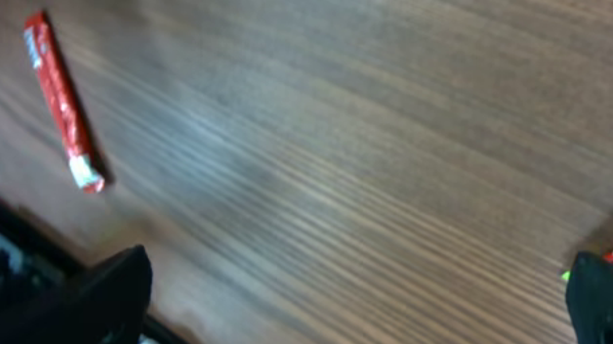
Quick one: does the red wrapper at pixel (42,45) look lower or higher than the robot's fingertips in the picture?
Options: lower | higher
higher

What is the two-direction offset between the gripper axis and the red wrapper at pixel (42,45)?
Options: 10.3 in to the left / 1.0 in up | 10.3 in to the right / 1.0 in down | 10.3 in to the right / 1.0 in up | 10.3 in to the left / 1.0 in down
10.3 in to the left / 1.0 in down

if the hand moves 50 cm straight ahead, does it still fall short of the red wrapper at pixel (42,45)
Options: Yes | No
No

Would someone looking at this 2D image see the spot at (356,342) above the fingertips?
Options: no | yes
no

